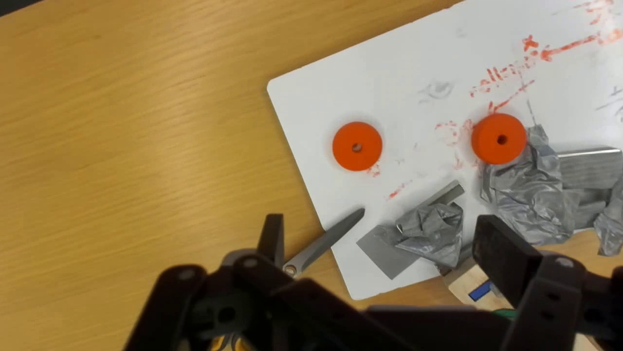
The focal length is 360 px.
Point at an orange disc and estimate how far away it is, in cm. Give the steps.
Location: (357, 143)
Opposite edges: (332, 146), (381, 146)
Size in pixels = 381 - 332 = 49 px
Real size: about 3.7 cm
Depth = focal length * real size / size in pixels = 360 * 3.7 / 49 = 27.2 cm
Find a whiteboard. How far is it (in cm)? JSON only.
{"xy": [520, 57], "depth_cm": 25.7}
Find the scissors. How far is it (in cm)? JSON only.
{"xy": [295, 266], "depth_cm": 30.8}
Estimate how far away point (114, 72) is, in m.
0.27
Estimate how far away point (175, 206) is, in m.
0.30
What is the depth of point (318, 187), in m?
0.29
